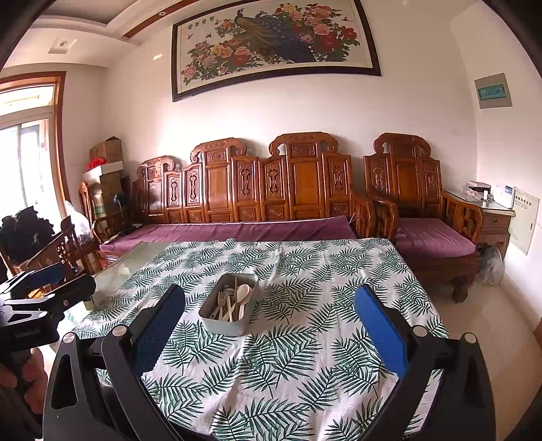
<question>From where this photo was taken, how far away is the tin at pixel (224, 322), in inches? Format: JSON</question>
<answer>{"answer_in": 17.7}</answer>
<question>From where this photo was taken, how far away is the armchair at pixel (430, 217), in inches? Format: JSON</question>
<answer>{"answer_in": 50.8}</answer>
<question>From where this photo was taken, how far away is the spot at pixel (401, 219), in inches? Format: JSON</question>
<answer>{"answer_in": 51.2}</answer>
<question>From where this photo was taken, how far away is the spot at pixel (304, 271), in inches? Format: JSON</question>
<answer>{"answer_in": 28.1}</answer>
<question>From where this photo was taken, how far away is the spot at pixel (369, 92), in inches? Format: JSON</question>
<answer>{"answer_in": 48.5}</answer>
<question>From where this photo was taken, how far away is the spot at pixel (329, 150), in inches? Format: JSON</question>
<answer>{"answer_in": 56.2}</answer>
